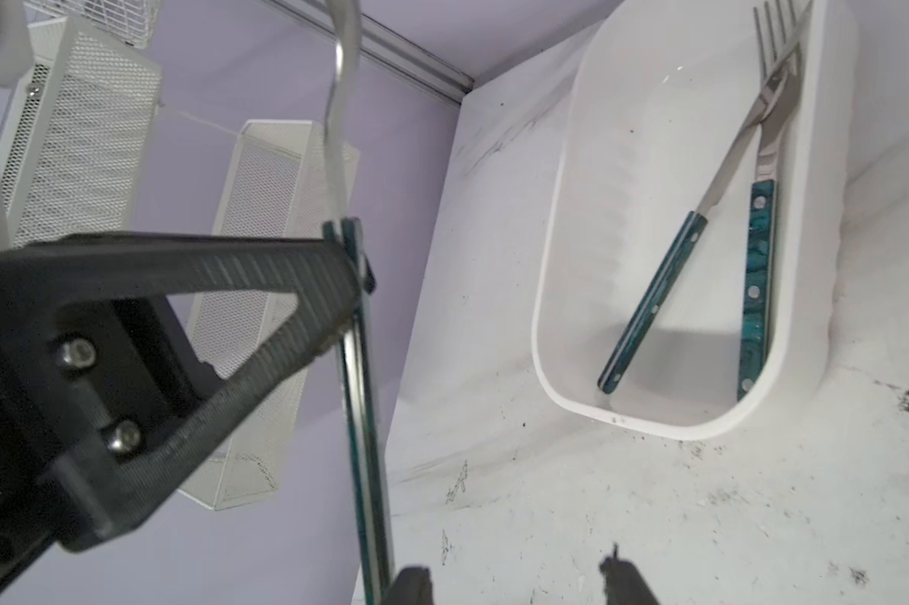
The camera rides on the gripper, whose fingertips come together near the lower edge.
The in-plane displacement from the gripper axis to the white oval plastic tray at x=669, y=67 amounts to 0.11 metres right and 0.06 metres up.
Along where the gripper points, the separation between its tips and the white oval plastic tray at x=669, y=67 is 0.32 metres.
